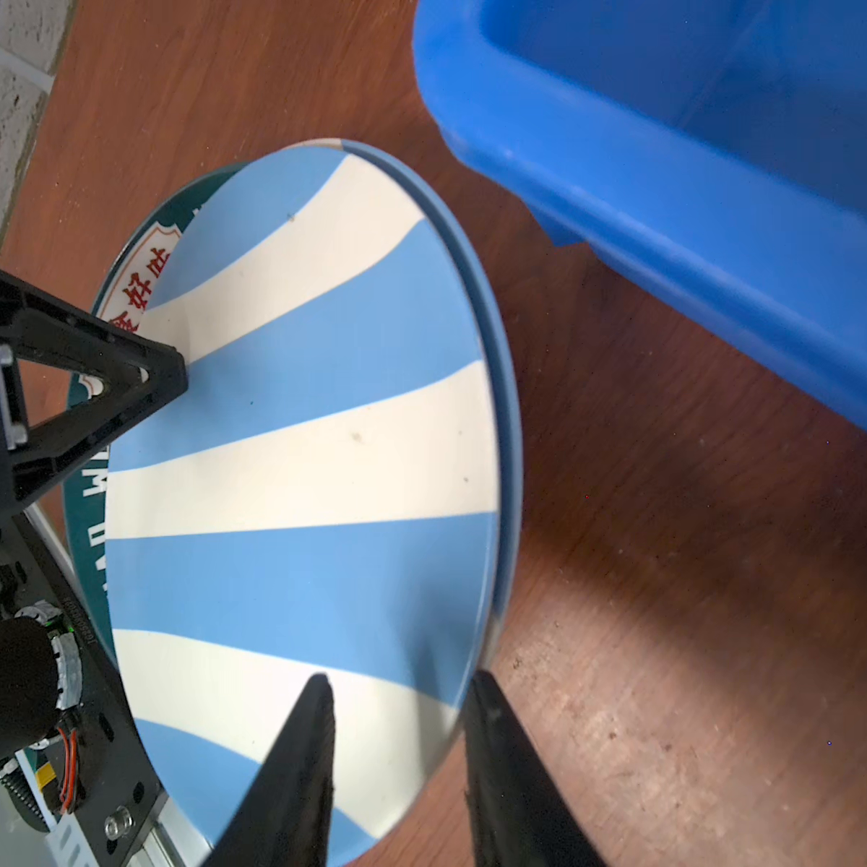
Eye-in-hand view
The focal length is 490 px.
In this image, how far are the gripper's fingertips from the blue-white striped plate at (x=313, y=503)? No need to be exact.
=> The gap is 56mm.
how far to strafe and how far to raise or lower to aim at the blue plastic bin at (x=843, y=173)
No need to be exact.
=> About 111mm right and 85mm up.
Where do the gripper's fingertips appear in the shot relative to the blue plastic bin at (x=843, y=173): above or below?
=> The gripper's fingertips appear below the blue plastic bin at (x=843, y=173) in the shot.
